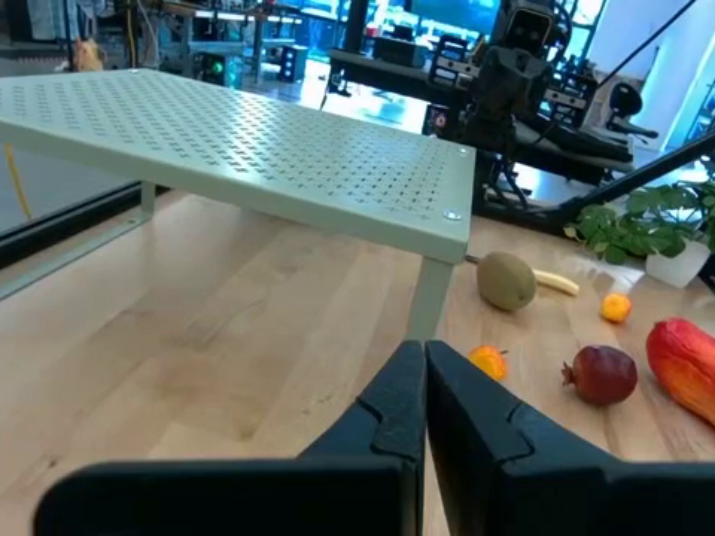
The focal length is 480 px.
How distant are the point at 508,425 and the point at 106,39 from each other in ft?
16.50

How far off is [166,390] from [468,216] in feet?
0.71

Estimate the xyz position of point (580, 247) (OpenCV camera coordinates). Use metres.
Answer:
(0.323, -0.029, 0.684)

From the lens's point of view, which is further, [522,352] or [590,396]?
[522,352]

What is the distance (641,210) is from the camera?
0.63 m

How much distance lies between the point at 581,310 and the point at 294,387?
34.1 centimetres

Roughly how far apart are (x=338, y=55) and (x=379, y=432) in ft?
4.22

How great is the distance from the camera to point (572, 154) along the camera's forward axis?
3.411ft

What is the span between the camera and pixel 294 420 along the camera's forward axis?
0.997ft

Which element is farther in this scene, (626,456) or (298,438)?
(626,456)

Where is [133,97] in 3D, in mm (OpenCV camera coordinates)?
(-154, -118, 338)

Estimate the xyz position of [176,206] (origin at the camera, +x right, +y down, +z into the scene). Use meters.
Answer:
(-0.206, -0.070, 0.558)

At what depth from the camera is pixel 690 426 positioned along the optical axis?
1.200 ft

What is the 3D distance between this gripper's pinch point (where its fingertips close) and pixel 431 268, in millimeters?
116

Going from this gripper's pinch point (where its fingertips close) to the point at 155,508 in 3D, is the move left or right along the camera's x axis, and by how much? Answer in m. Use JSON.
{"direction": "left", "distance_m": 0.030}

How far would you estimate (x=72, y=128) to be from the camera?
25.4cm

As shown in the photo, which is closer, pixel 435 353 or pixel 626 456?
pixel 435 353

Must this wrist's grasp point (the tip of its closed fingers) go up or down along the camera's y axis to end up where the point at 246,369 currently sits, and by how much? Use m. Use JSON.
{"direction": "down", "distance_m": 0.051}

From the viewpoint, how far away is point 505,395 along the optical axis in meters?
0.08

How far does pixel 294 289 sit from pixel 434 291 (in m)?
0.24

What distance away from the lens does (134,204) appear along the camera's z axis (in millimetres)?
551

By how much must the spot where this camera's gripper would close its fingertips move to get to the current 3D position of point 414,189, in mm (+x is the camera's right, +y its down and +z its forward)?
(18, -64, 160)

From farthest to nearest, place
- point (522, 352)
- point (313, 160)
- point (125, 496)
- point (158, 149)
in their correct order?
point (522, 352) > point (313, 160) > point (158, 149) > point (125, 496)

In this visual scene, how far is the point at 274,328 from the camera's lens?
388 millimetres

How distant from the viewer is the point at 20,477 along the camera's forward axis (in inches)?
9.53

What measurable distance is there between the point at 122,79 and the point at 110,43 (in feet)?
15.11

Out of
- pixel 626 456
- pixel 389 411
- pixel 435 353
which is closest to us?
pixel 389 411
